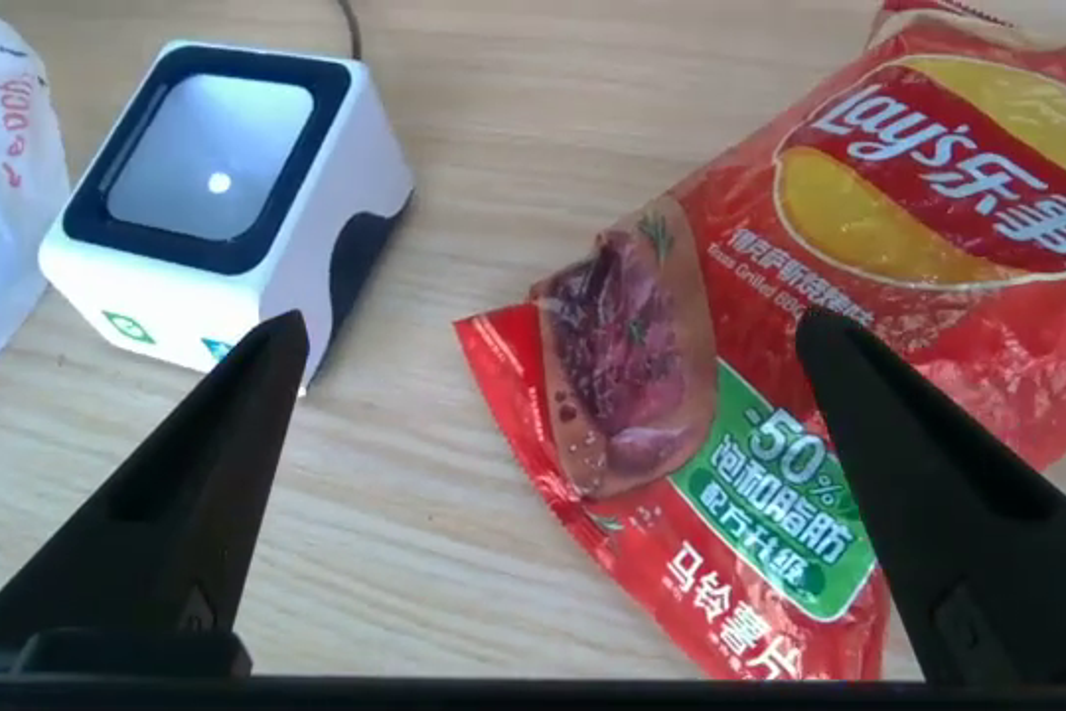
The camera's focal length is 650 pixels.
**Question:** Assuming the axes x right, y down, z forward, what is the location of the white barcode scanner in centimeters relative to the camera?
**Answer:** [-9.6, -4.8, 22.0]

